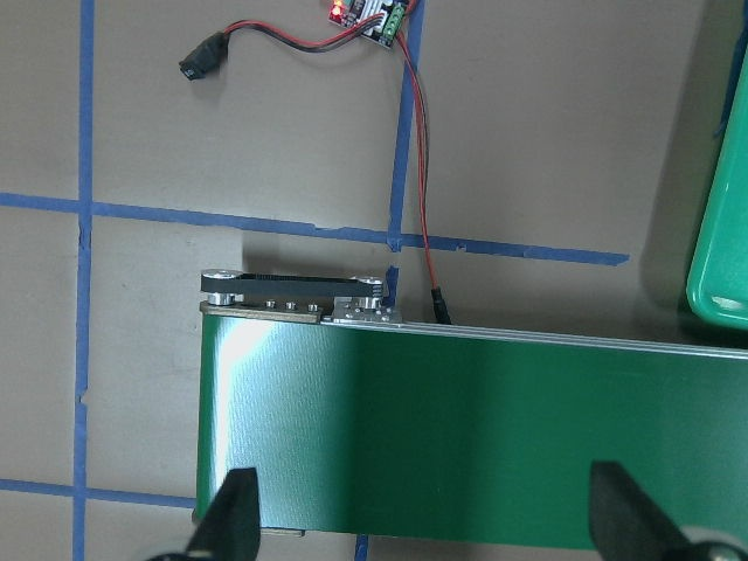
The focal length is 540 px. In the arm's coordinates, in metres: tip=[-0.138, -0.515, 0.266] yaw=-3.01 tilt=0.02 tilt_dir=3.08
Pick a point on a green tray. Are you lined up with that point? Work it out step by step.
Green tray: at (718, 279)
Where the gripper would land: (392, 335)
Gap right in the picture ~ 0.257 m
Gap up in the picture ~ 0.023 m
Picture right, in the arm's axes = (cos(yaw), sin(yaw)) = (cos(-3.01), sin(-3.01)) = (-0.991, -0.131)
Picture up, in the arm's axes = (-sin(yaw), cos(yaw)) = (0.131, -0.991)
Move = gap right * picture right + gap up * picture up = 0.257 * (-0.991, -0.131) + 0.023 * (0.131, -0.991) = (-0.252, -0.056) m
New position = tip + move = (-0.138, -0.515) + (-0.252, -0.056) = (-0.390, -0.571) m
Length of the move = sqrt((-0.252)**2 + (-0.056)**2) = 0.258 m
Lined up (within 0.02 m)? 0.258 >= 0.02, so no
